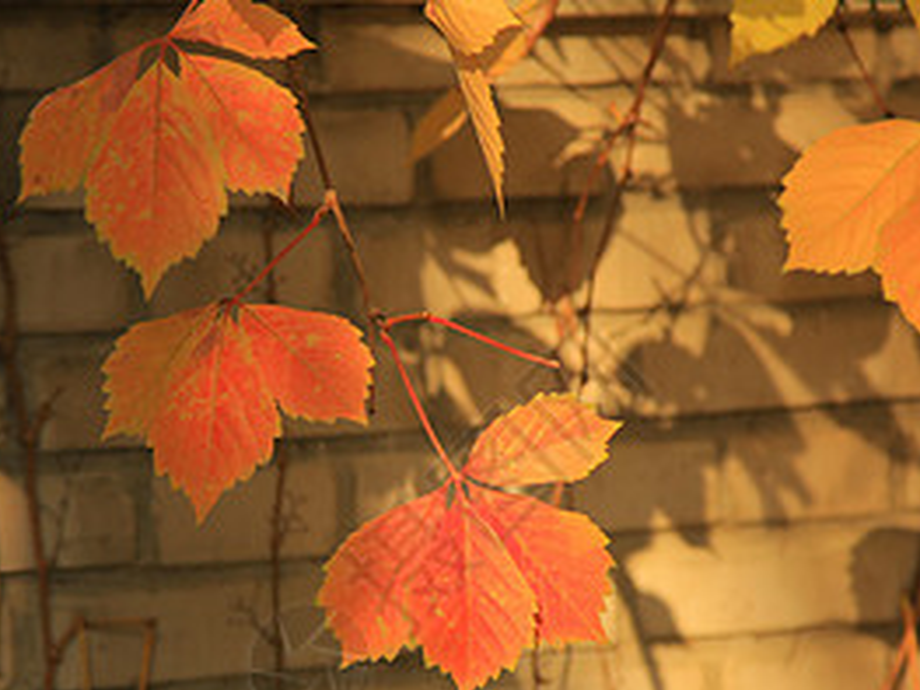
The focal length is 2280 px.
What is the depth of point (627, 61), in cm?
125.7
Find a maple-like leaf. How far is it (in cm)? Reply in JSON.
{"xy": [480, 558], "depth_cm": 106.9}
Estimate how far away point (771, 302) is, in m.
1.291
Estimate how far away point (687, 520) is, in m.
1.291
